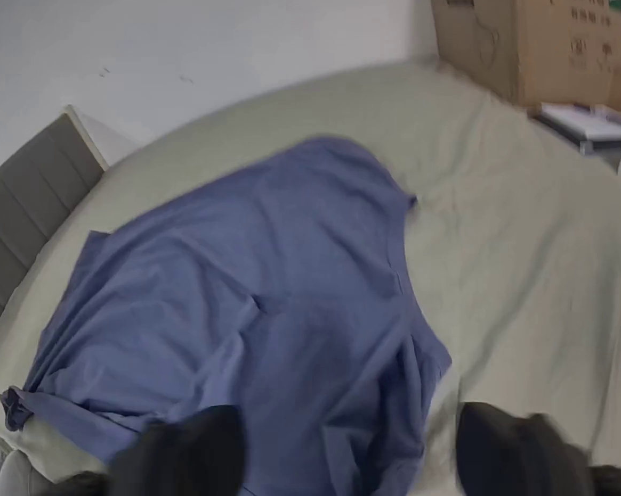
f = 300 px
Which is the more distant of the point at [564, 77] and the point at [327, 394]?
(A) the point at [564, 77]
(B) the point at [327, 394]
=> A
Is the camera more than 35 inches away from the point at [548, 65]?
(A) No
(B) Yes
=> A
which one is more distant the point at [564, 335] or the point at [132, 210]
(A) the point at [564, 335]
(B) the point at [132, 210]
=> B
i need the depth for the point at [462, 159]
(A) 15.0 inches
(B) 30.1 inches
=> A
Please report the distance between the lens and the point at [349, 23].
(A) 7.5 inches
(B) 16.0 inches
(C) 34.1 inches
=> C
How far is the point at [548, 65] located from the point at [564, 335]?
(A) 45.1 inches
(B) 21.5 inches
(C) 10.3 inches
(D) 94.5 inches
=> B
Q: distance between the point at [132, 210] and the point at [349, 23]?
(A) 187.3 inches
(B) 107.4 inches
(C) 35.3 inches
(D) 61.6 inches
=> C
